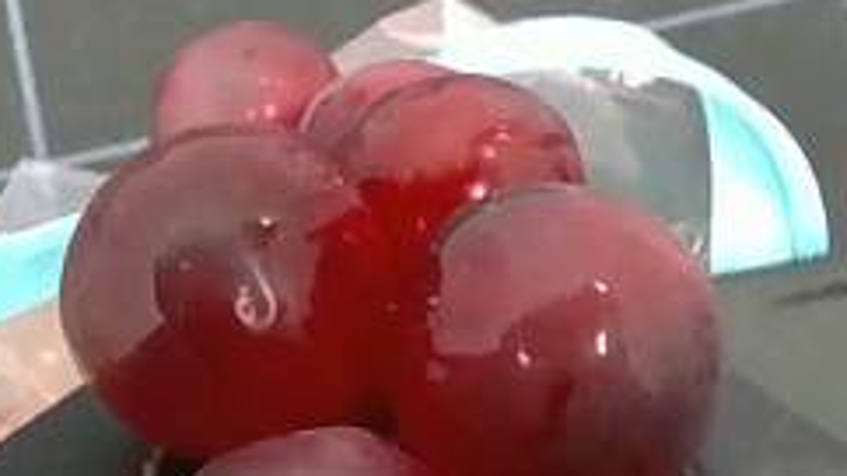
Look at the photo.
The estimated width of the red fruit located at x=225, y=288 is 0.8 inches.
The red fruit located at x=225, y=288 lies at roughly 3.1 inches from the camera.
